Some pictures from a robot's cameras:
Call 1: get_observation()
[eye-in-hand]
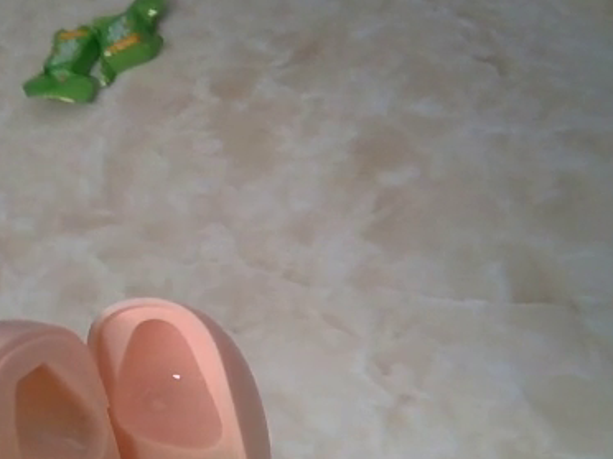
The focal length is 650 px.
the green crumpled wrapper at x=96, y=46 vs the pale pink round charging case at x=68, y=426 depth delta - 442 millimetres.
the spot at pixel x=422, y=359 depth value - 329 millimetres.
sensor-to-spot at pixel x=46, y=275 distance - 413 millimetres.
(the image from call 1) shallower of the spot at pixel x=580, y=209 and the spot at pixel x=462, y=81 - The spot at pixel x=580, y=209.
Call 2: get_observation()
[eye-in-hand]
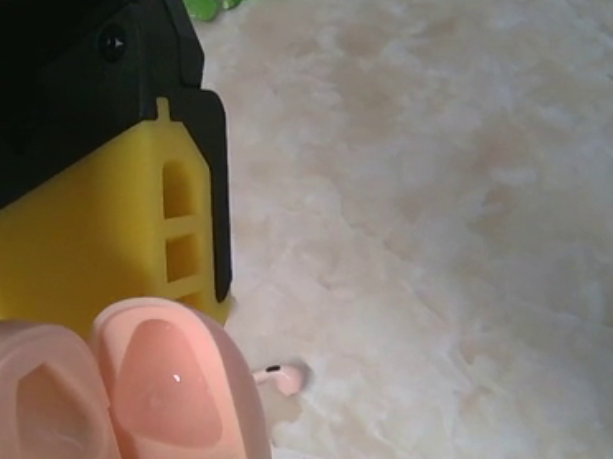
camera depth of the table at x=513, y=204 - 398 millimetres.
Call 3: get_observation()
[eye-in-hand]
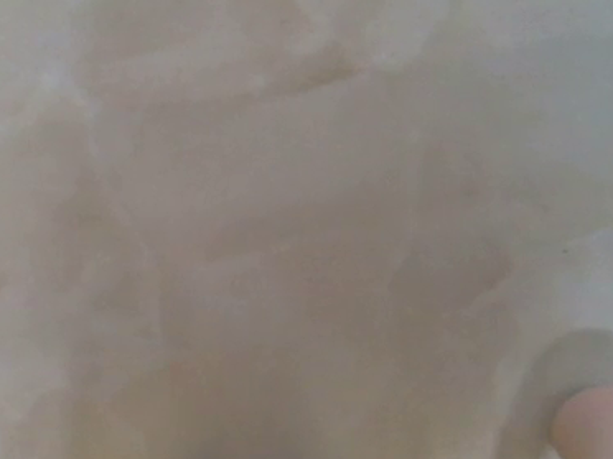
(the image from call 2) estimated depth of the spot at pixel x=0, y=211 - 121 millimetres.
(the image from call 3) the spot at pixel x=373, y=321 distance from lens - 90 millimetres.
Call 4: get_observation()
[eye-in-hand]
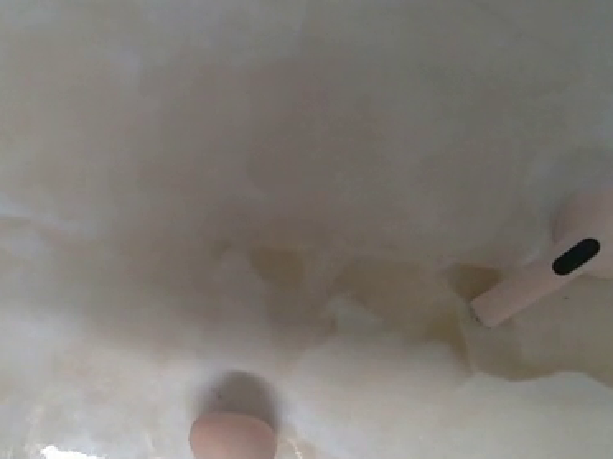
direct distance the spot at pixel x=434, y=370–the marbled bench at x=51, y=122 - 85 millimetres.
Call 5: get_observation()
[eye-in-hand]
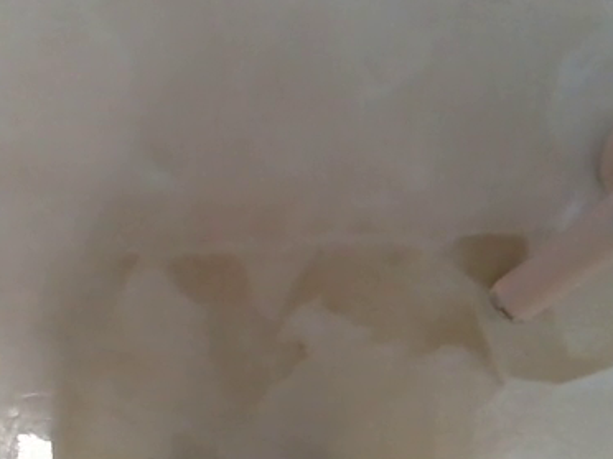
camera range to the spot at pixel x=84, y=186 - 79 millimetres.
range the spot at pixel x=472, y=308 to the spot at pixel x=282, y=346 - 25 millimetres.
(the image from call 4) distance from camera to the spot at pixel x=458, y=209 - 119 millimetres.
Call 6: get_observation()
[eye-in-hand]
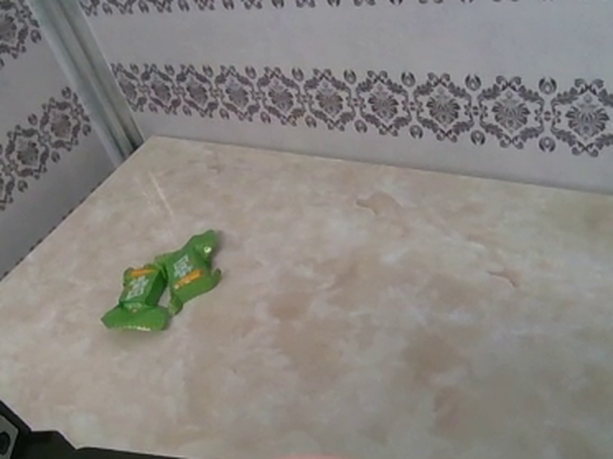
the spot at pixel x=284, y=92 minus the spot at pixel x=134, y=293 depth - 92 millimetres.
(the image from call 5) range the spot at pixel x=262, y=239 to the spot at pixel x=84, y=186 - 23 millimetres.
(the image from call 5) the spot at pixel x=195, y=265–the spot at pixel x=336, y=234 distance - 18 millimetres.
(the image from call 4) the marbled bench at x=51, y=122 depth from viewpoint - 119 millimetres.
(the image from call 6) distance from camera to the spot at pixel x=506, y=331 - 490 millimetres.
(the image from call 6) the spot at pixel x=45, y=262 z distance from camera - 709 millimetres.
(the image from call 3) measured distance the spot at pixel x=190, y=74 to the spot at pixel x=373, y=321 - 42 millimetres.
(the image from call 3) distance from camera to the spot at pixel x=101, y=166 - 87 millimetres.
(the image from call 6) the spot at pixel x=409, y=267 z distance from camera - 562 millimetres.
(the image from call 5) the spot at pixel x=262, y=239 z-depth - 82 millimetres.
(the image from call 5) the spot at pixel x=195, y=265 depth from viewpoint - 82 millimetres.
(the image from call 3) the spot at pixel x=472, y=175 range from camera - 90 millimetres.
